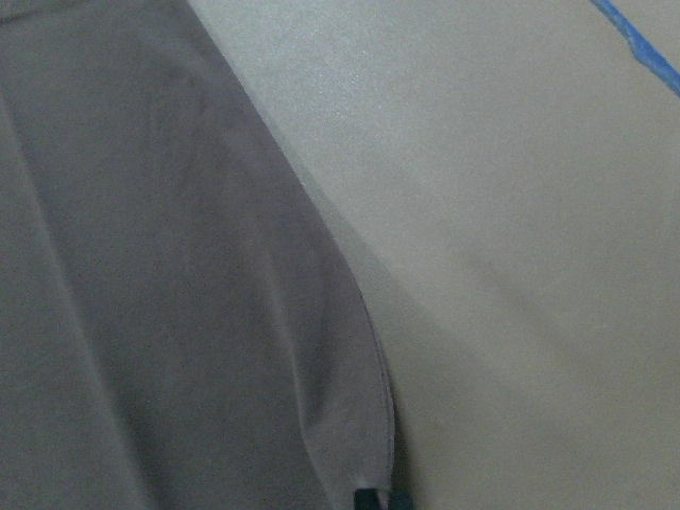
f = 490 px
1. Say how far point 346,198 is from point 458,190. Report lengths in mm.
50
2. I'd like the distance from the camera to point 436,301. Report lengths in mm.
207
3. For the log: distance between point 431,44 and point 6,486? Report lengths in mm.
278
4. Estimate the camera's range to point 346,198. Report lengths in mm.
223
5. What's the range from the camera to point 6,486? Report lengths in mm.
214
